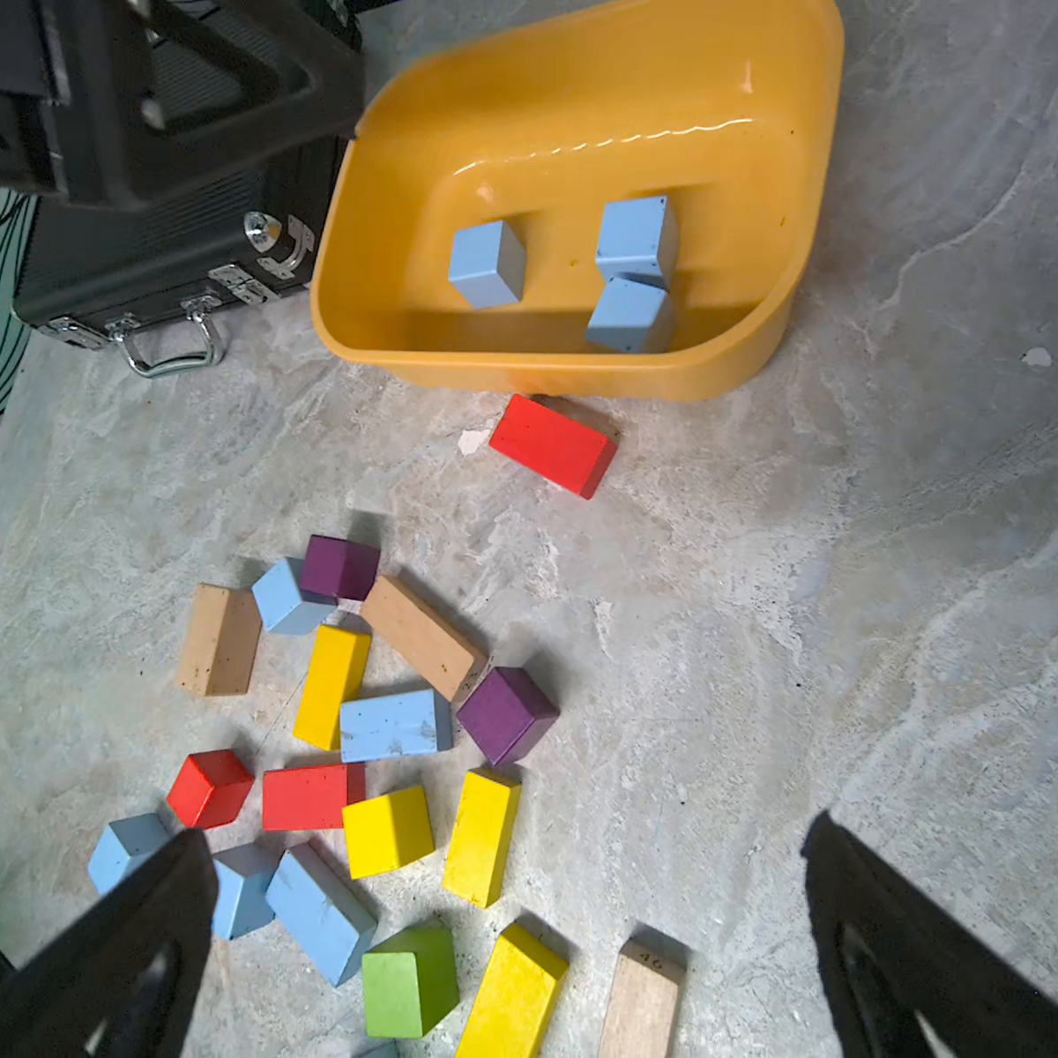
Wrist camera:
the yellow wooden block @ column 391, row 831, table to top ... 2.9 centimetres.
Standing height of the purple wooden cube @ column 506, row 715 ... 2.9 centimetres.
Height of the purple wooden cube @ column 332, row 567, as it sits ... 2.9 centimetres.
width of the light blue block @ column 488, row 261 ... 4.3 centimetres.
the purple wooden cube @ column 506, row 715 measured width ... 3.6 centimetres.
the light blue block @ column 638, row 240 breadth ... 3.6 centimetres.
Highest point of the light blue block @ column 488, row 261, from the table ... 3.1 centimetres.
